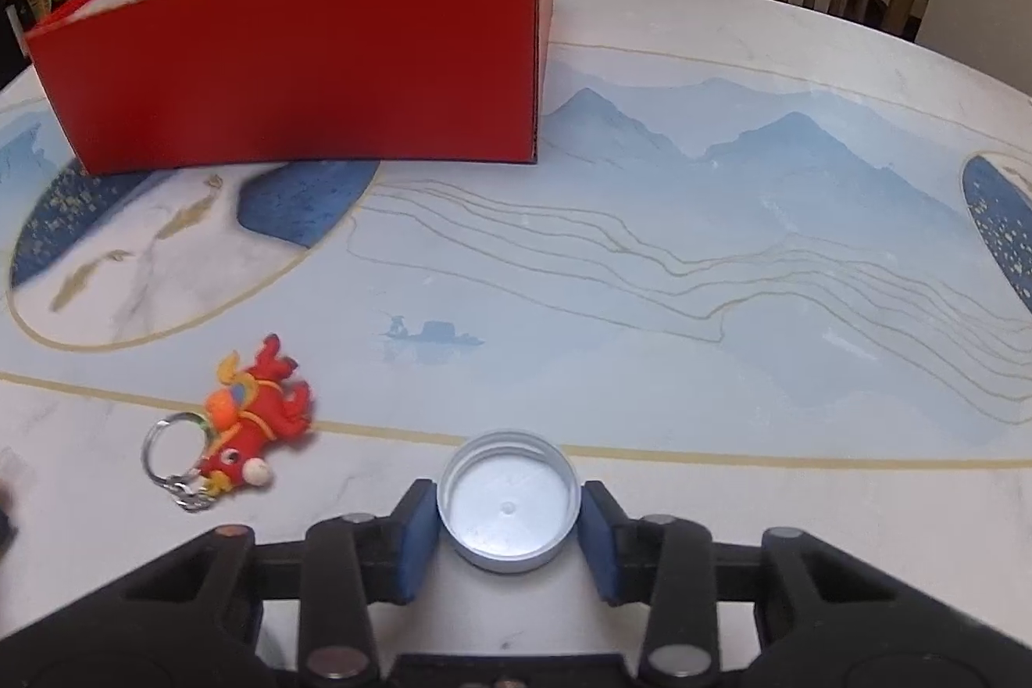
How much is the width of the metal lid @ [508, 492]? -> approximately 3.6 centimeters
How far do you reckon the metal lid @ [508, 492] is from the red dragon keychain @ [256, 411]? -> approximately 8.9 centimeters
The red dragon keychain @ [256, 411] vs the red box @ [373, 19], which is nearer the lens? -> the red dragon keychain
